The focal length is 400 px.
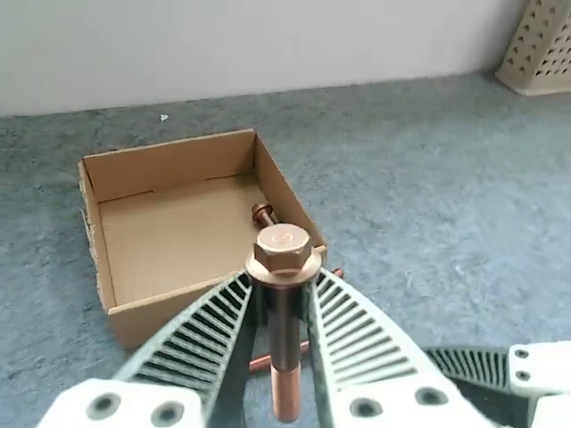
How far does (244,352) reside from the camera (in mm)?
108

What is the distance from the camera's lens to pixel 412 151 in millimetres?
474

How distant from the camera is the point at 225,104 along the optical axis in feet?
1.628

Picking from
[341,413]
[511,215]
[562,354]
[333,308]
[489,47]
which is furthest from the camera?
[489,47]

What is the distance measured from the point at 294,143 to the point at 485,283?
0.791 ft

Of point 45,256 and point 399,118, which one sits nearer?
point 45,256

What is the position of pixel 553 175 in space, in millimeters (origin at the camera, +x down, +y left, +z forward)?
(-45, -315, 474)

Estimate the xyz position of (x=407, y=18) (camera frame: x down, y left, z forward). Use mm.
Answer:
(-255, -159, 527)

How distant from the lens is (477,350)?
0.184m

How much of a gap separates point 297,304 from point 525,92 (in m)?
0.643

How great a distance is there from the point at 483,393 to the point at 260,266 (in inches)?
4.79

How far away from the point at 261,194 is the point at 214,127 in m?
0.122

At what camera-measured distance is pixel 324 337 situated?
94mm

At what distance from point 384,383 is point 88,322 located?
269 mm

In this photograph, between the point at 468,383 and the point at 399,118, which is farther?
the point at 399,118

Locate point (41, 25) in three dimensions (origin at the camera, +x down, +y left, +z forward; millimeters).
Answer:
(-181, 234, 386)

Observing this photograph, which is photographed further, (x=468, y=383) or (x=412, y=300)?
(x=412, y=300)

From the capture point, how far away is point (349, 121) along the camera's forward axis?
501 mm

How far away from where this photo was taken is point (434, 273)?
0.353 meters

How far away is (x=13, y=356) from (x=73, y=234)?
10.6cm

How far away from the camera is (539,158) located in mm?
497

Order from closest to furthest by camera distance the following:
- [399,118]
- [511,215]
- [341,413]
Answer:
[341,413]
[511,215]
[399,118]

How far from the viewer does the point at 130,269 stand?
0.318 metres
